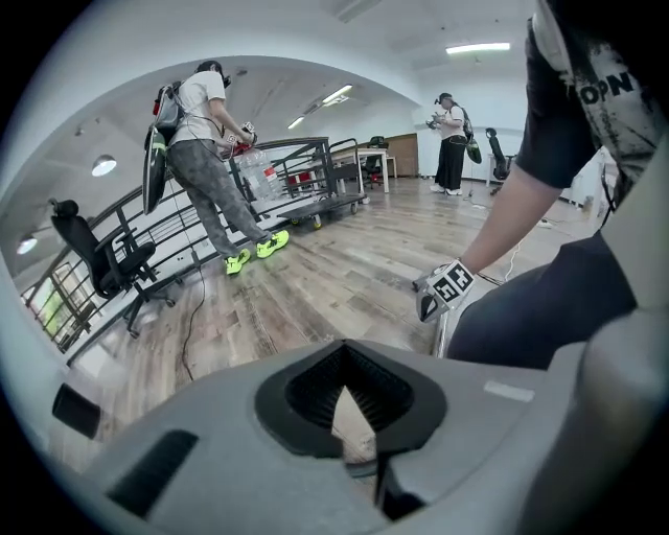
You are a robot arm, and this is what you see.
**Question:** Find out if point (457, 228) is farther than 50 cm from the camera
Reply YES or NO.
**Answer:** YES

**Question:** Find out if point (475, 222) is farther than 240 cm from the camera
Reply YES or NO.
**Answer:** NO

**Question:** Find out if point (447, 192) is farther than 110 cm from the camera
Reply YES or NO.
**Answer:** YES

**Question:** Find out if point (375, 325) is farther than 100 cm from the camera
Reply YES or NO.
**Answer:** NO

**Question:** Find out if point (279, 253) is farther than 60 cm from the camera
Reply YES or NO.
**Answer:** YES

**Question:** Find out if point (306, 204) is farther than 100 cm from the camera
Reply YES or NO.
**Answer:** YES

